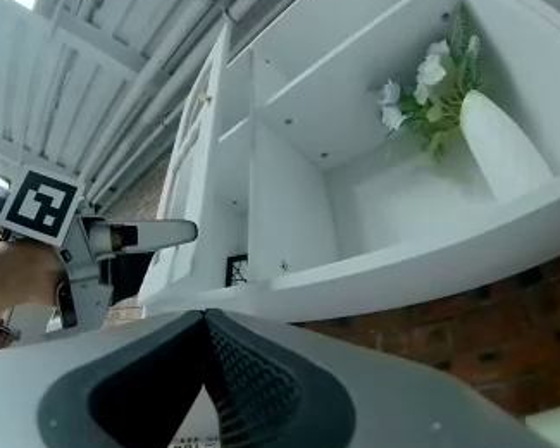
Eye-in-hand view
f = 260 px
Please determine whether point <269, 52> is closer to the camera than point <2, 57>. Answer: Yep.
Order point <66, 31> and point <271, 164> by distance to the camera: which is closest? Answer: Point <271, 164>.
Which object has the greater depth, point <410, 116> or point <364, 140>? Answer: Point <364, 140>.
please estimate depth for point <73, 97>
Roughly is fine. Say it as you would aloud. Answer: One thousand five hundred forty-two millimetres.
How far is point <269, 52> away from point <66, 31>? Roughly is fine. Say it as you would aloud. Answer: One thousand four hundred thirty-five millimetres.
